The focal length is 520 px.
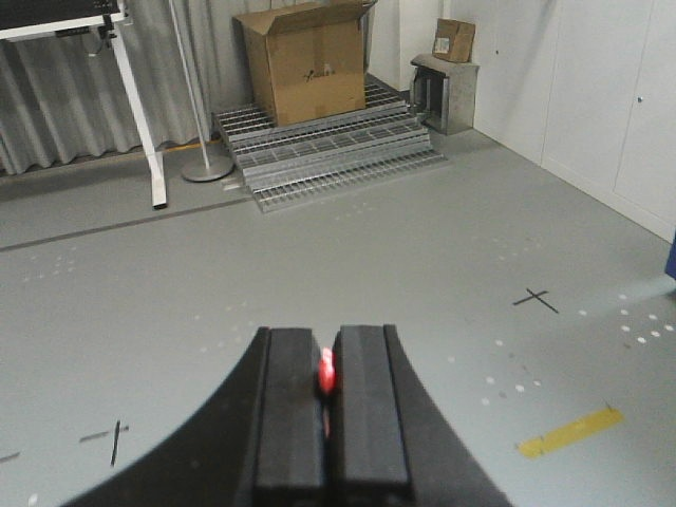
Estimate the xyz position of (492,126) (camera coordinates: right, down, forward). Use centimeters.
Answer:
(87.2, -54.5, 274.4)

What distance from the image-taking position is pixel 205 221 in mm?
2270

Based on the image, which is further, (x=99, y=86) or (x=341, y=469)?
(x=99, y=86)

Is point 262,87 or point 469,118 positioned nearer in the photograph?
point 262,87

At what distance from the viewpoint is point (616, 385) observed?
1.358 metres

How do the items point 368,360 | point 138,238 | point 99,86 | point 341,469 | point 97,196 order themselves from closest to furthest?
point 341,469
point 368,360
point 138,238
point 97,196
point 99,86

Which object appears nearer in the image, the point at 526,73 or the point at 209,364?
the point at 209,364

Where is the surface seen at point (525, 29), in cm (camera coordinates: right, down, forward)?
(88.0, -88.9, 232.3)

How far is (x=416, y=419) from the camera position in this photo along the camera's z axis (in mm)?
99

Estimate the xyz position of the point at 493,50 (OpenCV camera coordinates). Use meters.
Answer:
(0.822, -0.884, 2.578)

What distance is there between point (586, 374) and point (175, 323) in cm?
122.1

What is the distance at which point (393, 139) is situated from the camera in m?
2.561

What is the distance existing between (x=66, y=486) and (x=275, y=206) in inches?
53.04

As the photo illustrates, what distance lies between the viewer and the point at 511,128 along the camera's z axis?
8.517 ft

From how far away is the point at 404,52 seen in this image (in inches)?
122.32

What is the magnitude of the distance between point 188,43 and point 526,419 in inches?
95.14

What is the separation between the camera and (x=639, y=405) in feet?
4.256

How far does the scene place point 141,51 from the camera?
2751 millimetres

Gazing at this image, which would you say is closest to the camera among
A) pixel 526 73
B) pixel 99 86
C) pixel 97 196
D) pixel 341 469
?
pixel 341 469

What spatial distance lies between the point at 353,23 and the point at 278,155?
28.14 inches

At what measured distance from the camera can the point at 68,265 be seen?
205.7 centimetres

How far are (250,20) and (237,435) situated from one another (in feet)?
9.387

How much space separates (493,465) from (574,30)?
1.675m
